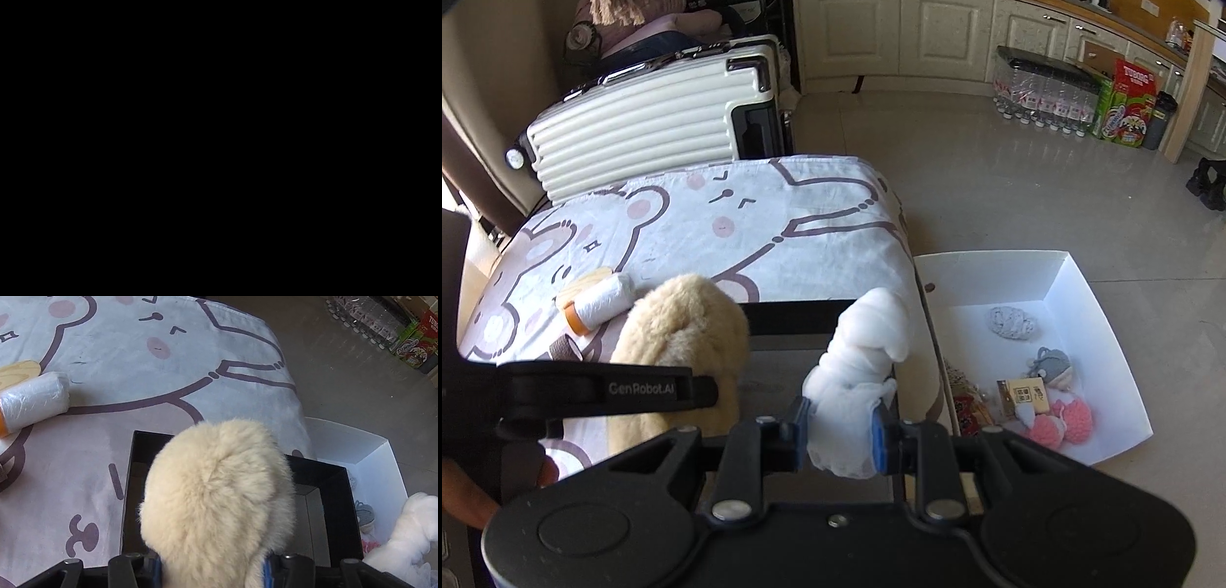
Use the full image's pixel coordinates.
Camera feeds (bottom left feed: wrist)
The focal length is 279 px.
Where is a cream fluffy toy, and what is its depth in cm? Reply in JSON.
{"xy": [218, 505], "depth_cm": 11.2}
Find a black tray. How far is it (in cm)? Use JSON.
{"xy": [134, 490], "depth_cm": 18.7}
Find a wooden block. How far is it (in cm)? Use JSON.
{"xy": [3, 385], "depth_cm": 22.0}
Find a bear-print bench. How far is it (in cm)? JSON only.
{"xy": [138, 355], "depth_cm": 31.8}
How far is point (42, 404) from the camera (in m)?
0.22
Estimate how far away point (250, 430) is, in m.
0.13
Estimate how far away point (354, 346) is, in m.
1.00
